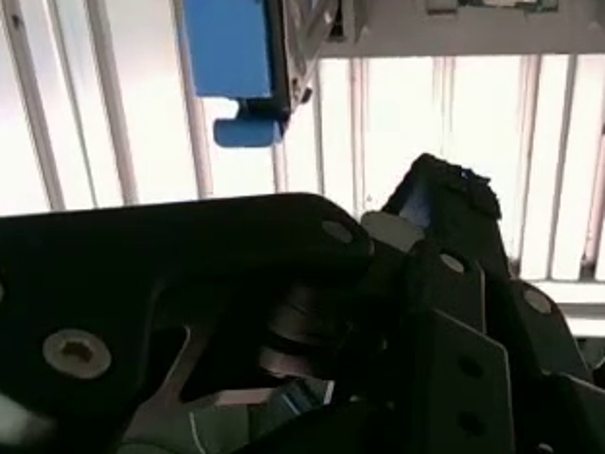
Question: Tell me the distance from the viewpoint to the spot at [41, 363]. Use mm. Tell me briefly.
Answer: The distance from the camera to the spot at [41, 363] is 73 mm.

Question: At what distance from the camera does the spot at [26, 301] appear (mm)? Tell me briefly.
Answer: Measured from the camera, the spot at [26, 301] is 79 mm away.

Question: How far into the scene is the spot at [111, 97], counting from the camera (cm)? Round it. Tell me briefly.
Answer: The estimated depth of the spot at [111, 97] from the camera is 39 cm.

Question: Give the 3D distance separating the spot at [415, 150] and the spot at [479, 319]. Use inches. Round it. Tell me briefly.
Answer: The Euclidean distance from the spot at [415, 150] to the spot at [479, 319] measures 11 in.

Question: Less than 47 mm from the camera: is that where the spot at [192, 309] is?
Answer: no

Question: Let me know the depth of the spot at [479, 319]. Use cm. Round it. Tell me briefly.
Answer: In camera coordinates, the spot at [479, 319] has a depth of 11 cm.

